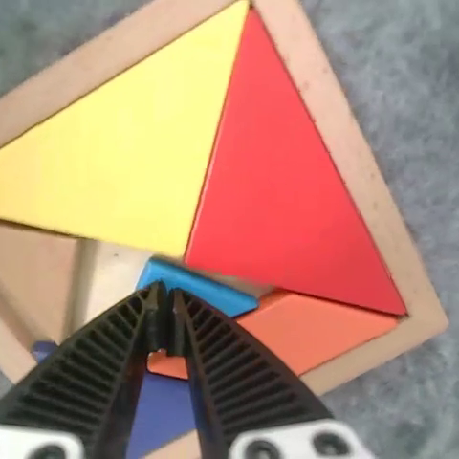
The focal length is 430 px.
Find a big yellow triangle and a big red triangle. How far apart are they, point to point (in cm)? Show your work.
Big yellow triangle: pixel (111, 169), depth: about 11.6 cm
Big red triangle: pixel (279, 222), depth: about 12.3 cm
Offset in the image plane: about 4.9 cm
Depth offset = 12.3 - 11.6 = 0.7 cm
Total distance = sqrt(offset in the image plane^2 + depth offset^2) = sqrt(4.9^2 + 0.7^2) = 4.9 cm
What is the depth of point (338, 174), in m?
0.121
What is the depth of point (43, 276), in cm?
12.4
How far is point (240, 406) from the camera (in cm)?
8.6
